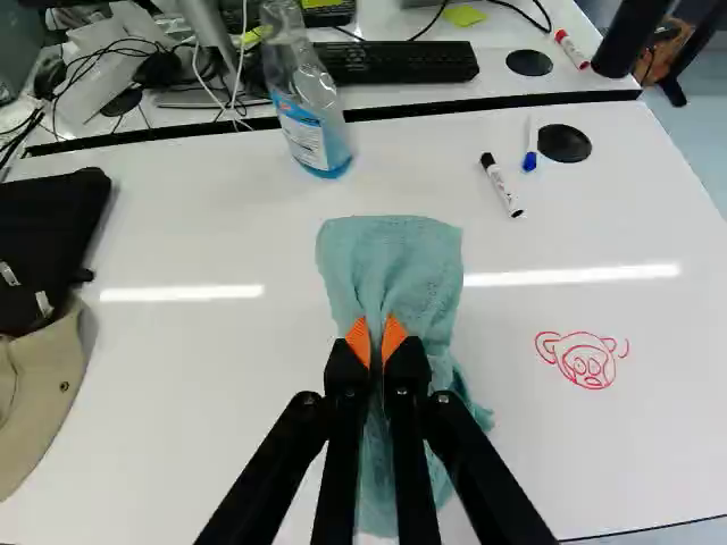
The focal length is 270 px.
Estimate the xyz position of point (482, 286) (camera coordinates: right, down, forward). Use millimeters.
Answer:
(140, 5, 349)

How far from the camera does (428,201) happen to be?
0.407m

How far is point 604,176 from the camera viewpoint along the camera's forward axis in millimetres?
411

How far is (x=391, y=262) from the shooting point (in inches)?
6.12

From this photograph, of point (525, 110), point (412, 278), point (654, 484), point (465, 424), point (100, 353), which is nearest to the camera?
point (465, 424)

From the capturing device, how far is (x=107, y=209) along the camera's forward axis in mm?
428

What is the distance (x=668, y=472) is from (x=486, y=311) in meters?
0.235

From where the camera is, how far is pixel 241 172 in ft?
1.467

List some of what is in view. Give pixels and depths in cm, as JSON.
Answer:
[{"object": "red drawing", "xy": [585, 360], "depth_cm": 30.6}, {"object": "spray bottle", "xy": [308, 132], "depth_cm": 36.2}, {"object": "green towel", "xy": [392, 267], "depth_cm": 15.5}, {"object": "white table", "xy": [206, 386], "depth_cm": 31.4}]

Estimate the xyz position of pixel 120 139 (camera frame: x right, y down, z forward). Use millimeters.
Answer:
(-476, -270, 495)

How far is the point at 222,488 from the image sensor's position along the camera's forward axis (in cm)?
27.3

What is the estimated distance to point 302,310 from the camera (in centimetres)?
34.7

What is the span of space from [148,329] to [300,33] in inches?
15.84

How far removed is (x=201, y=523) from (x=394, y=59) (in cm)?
73.0

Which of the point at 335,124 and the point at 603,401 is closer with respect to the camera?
the point at 603,401

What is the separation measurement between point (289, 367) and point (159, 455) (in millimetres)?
163

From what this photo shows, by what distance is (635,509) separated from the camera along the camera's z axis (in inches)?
9.76
